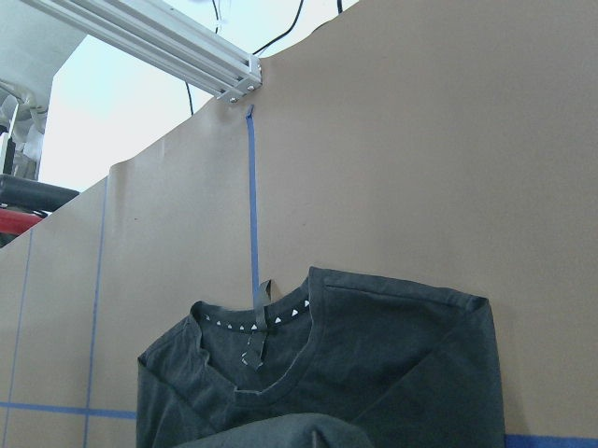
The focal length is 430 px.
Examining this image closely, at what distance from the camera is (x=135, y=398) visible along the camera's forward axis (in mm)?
583

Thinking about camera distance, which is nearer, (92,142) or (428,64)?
(428,64)

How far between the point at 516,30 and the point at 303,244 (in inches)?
9.90

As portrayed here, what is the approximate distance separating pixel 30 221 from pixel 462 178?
4.079 ft

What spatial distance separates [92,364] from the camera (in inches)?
27.01

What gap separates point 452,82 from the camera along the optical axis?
13.73 inches

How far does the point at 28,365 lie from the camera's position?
2.884ft

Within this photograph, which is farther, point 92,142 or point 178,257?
point 92,142

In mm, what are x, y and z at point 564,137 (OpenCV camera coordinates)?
(175, -56, 285)

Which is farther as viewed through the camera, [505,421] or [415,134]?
[415,134]

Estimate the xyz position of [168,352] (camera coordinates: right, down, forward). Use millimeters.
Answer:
(-165, 163, 543)

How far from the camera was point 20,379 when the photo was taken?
901mm

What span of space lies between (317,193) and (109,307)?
0.440 m

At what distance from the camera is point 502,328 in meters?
0.289

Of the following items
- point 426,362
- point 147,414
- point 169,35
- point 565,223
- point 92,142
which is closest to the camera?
point 565,223

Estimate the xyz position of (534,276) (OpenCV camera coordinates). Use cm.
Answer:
(15.3, 3.5, 28.2)

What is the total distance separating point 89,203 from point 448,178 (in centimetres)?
70.9

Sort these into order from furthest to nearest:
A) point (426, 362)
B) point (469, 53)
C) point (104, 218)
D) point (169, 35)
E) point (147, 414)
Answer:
point (104, 218) > point (147, 414) > point (169, 35) > point (469, 53) > point (426, 362)

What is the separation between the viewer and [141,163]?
2.303 ft

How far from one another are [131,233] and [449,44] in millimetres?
534

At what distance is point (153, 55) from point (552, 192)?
0.393m

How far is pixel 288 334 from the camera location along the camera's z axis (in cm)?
41.4

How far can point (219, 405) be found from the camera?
18.14 inches
